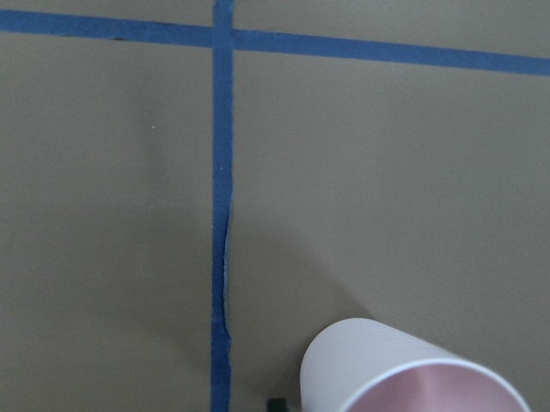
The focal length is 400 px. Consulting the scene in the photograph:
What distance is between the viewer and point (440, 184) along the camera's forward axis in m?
0.218

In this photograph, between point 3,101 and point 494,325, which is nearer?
point 3,101

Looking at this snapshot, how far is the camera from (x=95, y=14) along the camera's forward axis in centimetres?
18.2

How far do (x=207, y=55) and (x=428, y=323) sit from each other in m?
0.181

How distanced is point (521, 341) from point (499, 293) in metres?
0.032

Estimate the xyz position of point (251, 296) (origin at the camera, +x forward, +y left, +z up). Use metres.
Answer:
(0.199, 0.012, -0.044)

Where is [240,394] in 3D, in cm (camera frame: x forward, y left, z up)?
(20.0, 1.8, -9.3)

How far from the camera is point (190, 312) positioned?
194 mm

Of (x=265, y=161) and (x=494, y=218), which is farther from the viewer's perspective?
(x=494, y=218)

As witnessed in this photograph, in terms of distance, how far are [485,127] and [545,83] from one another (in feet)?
0.157

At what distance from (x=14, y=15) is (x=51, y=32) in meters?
0.016

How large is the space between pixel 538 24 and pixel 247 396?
260mm

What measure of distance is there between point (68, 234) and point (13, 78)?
0.241 feet

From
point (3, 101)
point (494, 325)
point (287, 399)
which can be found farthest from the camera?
point (494, 325)

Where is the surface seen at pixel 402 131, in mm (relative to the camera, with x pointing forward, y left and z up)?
(213, -68, 41)

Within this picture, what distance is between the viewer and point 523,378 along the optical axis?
23.1 centimetres

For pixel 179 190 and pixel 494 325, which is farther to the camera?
pixel 494 325

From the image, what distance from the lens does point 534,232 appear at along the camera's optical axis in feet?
0.754

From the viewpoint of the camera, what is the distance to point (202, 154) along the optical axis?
0.633 ft

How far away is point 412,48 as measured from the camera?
0.697ft

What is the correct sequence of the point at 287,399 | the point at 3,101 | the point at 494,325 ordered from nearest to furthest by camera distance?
the point at 3,101, the point at 287,399, the point at 494,325

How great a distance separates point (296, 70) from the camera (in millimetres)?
201

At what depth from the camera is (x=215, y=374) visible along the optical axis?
19.7 cm
